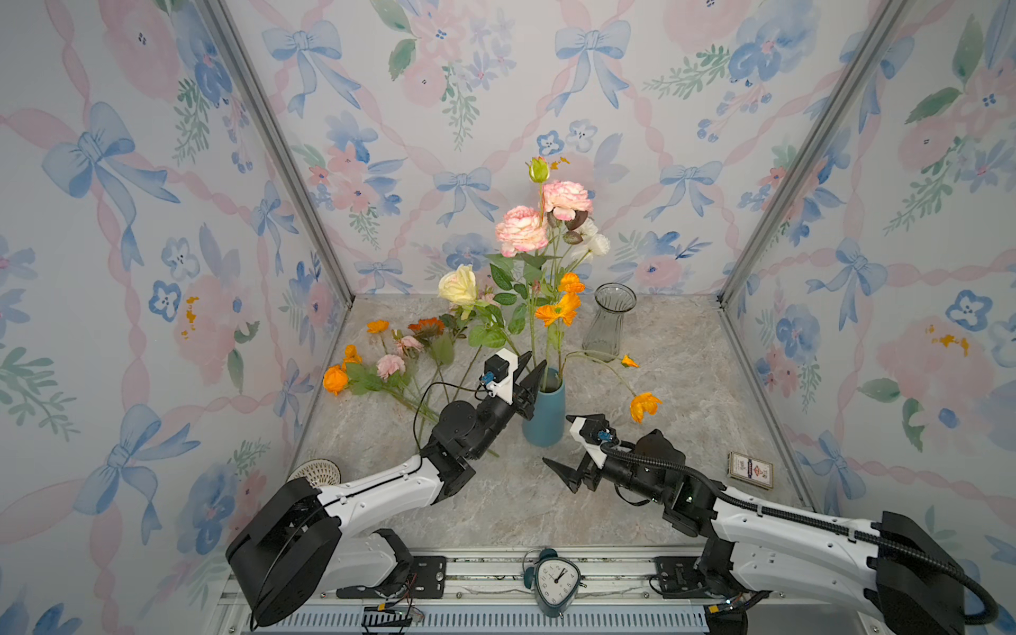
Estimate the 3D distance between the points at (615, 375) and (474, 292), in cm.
56.1
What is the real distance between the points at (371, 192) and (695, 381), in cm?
96.8
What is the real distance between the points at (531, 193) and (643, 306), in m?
0.492
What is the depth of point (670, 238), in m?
1.114
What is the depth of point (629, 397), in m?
1.018
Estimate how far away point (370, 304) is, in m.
1.219
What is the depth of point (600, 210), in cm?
104.6
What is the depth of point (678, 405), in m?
1.002
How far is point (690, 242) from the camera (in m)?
1.122
